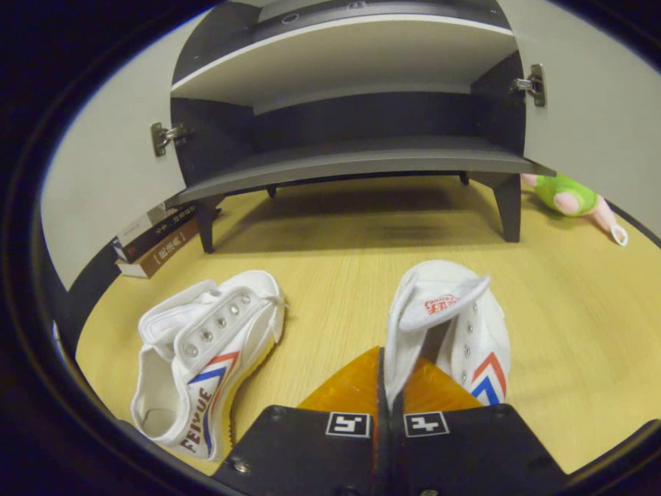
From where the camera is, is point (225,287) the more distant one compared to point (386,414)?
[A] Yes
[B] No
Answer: A
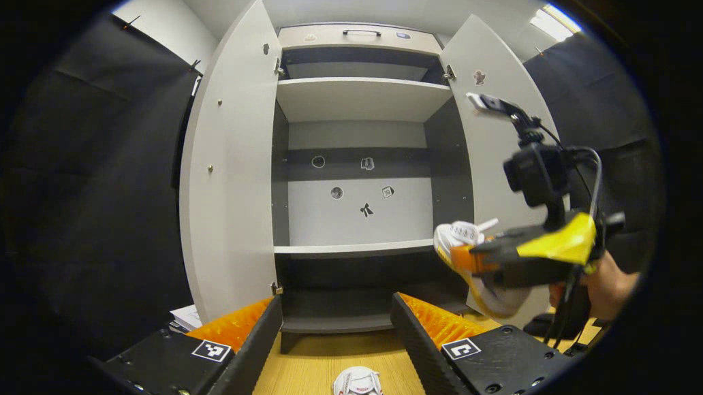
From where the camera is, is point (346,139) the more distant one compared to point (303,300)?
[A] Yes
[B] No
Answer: A
